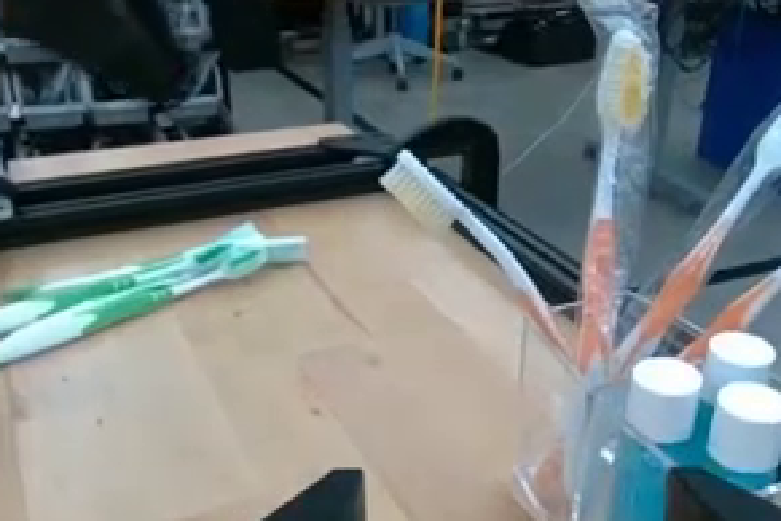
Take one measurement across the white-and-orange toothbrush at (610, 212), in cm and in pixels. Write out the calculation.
Real span ≈ 12.1 cm
Edges: (593, 370), (631, 31)
Apparent span = √((631 − 593)² + (370 − 31)²) = 341 px
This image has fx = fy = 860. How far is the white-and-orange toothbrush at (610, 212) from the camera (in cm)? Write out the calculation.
Distance = focal length × real span / apparent span = 860 × 12.1 / 341 = 30.5 cm
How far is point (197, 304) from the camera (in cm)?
51.5
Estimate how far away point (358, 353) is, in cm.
47.2
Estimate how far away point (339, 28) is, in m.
2.431
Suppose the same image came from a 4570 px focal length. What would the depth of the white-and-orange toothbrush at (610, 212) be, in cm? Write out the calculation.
Distance = focal length × real span / apparent span = 4570 × 12.1 / 341 = 162.2 cm
